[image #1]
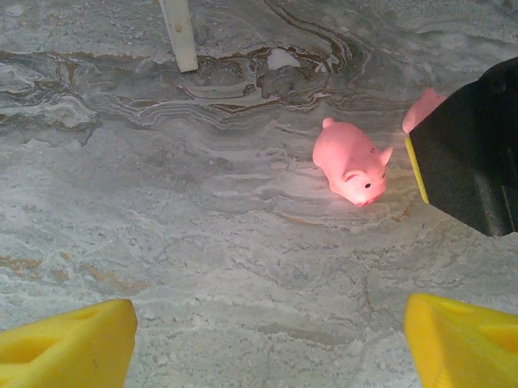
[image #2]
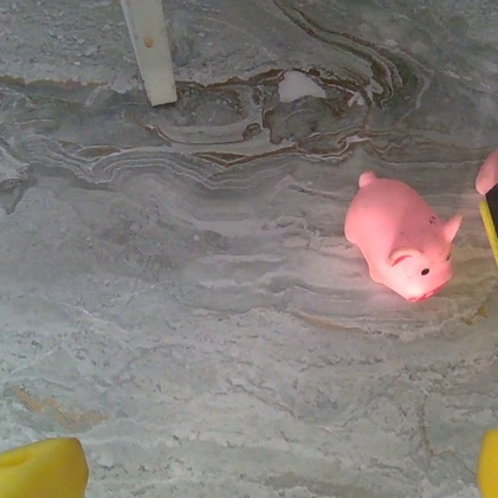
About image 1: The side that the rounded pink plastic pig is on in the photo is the right.
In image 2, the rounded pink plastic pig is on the right.
